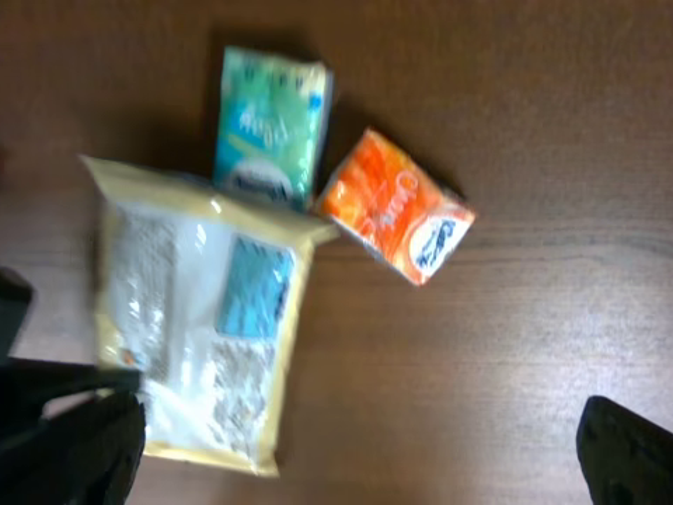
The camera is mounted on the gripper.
If the end effector travels 30 cm straight along where it's pointed, does it stop short of the yellow packet at (205, 253)?
A. Yes
B. No
Answer: B
The green packet at (274, 89): how far in front of the fingers, along the direction the hand points?
A. 8.0 cm
B. 1.8 cm
C. 3.8 cm
D. 16.9 cm
Answer: D
Is the yellow packet at (205, 253) to the gripper's left or to its right?
A. left
B. right
Answer: A
How do I reposition the tool tip sideways and up or down so it's aimed at the green packet at (274, 89)?
A. left 4.4 cm / down 5.0 cm
B. left 4.4 cm / up 5.0 cm
C. right 4.4 cm / up 5.0 cm
D. right 4.4 cm / down 5.0 cm
Answer: B
